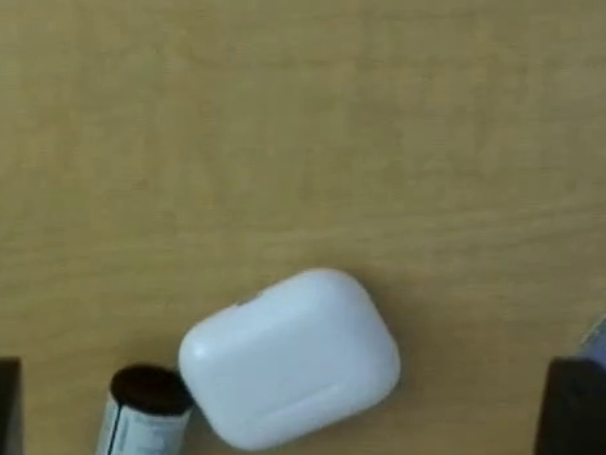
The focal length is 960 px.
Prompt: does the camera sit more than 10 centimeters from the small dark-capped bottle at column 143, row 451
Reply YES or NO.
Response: YES

